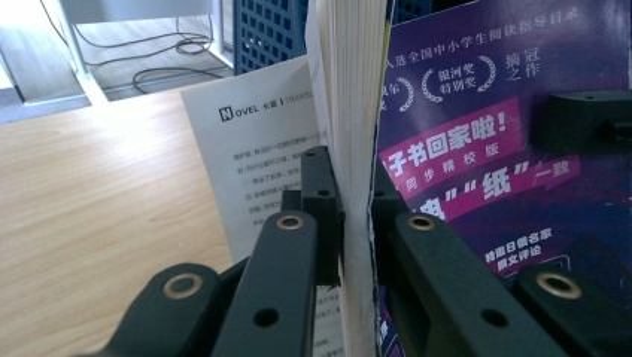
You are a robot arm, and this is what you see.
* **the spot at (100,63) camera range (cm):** 173.5
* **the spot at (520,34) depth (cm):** 13.2
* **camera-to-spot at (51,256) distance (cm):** 23.8
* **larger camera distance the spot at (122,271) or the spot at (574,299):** spot at (122,271)
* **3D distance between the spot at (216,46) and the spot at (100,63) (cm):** 64.5
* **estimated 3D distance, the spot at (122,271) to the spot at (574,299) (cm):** 26.6
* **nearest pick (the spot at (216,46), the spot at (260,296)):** spot at (260,296)
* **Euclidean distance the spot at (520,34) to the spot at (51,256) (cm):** 32.2
